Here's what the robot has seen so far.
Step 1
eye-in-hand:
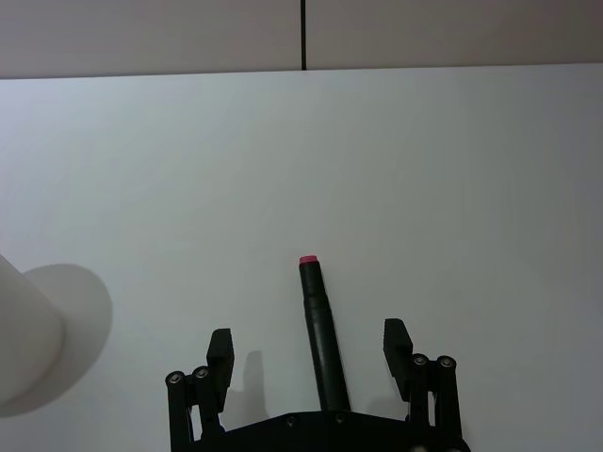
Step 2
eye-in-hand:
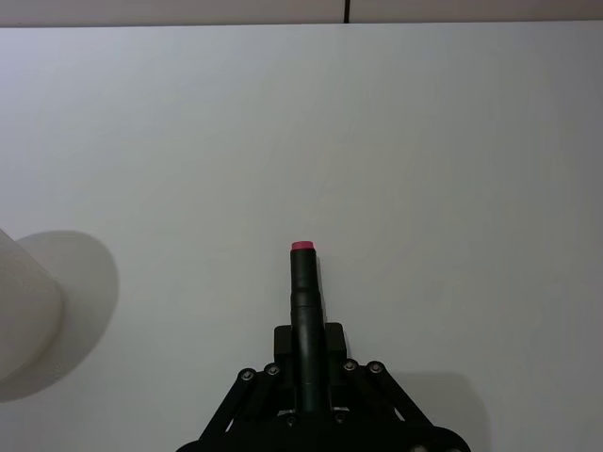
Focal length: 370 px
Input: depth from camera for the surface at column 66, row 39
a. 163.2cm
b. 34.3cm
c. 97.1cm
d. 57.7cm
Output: b
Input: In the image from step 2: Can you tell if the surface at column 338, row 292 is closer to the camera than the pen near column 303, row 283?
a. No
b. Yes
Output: a
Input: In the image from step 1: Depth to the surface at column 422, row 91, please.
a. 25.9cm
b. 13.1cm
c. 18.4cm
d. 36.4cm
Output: d
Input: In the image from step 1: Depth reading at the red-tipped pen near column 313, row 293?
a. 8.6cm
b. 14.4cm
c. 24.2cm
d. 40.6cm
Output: c
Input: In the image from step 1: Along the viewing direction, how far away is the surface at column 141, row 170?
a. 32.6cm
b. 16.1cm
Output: a
